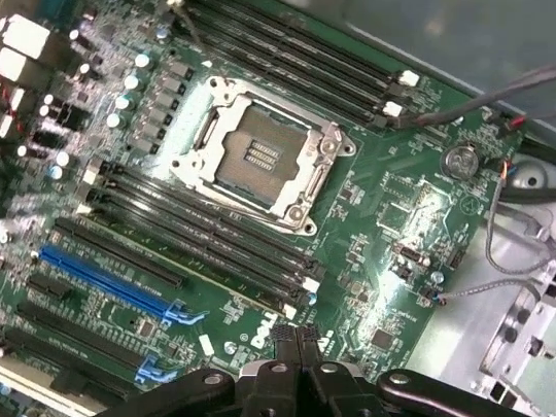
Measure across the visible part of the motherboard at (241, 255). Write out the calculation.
Physical span ≈ 28.3 cm
Opposite edges: (17, 149), (417, 339)
Span in the image = √((417 − 17)² + (339 − 149)²) = 443 px
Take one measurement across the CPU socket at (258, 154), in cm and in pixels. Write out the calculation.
Physical span ≈ 8.5 cm
Opposite edges: (200, 128), (323, 185)
Span in the image = √((323 − 200)² + (185 − 128)²) = 136 px
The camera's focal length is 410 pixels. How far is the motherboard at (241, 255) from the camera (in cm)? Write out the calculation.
Distance = focal length × physical span / span in the image = 410 × 28.3 / 443 = 26.2 cm
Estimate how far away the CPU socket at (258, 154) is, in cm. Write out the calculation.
Distance = focal length × physical span / span in the image = 410 × 8.5 / 136 = 25.6 cm
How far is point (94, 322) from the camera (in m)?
0.270
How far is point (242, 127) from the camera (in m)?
0.256
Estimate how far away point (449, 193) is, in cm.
25.9
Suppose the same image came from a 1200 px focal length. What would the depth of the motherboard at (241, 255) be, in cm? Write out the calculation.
Distance = focal length × physical span / span in the image = 1200 × 28.3 / 443 = 76.7 cm
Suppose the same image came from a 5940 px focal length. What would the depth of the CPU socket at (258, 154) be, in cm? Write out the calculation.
Distance = focal length × physical span / span in the image = 5940 × 8.5 / 136 = 371.2 cm
